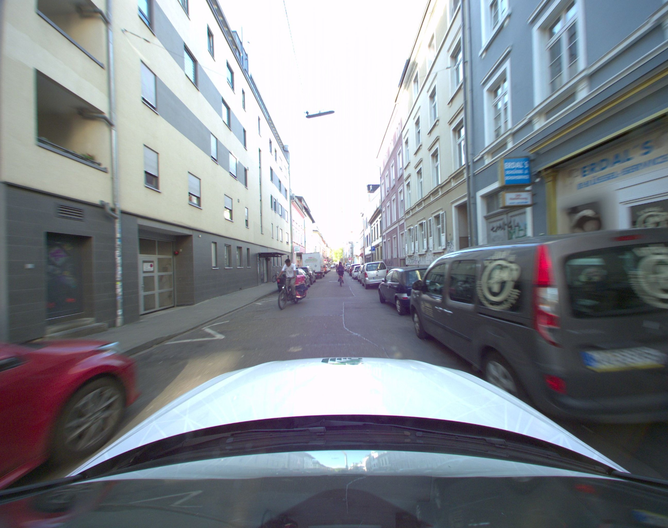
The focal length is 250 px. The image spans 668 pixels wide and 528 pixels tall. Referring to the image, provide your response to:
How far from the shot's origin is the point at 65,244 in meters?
6.21

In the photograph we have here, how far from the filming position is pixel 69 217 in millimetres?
6074

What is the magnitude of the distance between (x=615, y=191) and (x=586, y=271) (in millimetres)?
4628

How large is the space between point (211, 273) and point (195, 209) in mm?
3191

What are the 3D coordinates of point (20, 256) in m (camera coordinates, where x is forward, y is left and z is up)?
(5.07, 6.45, 0.11)

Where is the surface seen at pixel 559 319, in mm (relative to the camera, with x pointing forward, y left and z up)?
(2052, -1817, -457)

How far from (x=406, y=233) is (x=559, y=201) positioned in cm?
1330

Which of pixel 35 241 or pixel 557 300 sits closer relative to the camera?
pixel 557 300

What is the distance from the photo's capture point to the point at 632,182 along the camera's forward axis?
4604mm

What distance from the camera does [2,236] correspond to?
489 cm

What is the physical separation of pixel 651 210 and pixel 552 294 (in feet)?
14.5

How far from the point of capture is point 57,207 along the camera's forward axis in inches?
229

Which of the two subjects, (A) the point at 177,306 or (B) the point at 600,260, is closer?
(B) the point at 600,260

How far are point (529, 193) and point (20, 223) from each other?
11660mm

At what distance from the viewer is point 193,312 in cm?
945

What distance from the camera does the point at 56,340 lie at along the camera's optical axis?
7.33 ft

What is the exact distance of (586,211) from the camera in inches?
259

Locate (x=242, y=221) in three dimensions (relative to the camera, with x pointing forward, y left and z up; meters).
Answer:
(17.21, 6.60, 2.81)

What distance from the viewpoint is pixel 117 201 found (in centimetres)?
724

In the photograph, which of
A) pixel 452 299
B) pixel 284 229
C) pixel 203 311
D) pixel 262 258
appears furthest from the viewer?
pixel 284 229

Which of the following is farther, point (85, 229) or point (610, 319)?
point (85, 229)

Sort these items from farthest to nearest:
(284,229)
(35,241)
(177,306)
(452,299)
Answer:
(284,229) → (177,306) → (35,241) → (452,299)

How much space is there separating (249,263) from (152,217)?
9.62 meters
